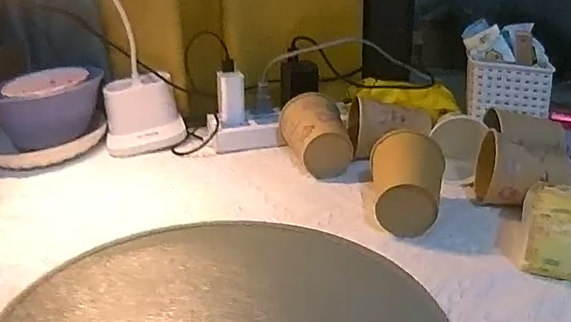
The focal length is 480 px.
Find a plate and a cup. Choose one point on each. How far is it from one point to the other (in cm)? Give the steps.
Plate: pixel (0, 151), depth ≈ 49.6 cm
Cup: pixel (407, 165), depth ≈ 38.4 cm
Offset across the image ≈ 47.6 cm
Depth offset = 49.6 - 38.4 = 11.2 cm
Distance = sqrt(offset across the image^2 + depth offset^2) = sqrt(47.6^2 + 11.2^2) = 48.9 cm
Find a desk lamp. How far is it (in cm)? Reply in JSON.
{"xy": [143, 116], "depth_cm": 56.3}
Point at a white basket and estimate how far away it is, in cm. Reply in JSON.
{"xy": [494, 84], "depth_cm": 49.8}
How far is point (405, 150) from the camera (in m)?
0.40
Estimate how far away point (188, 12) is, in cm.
54.0
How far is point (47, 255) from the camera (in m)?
0.36
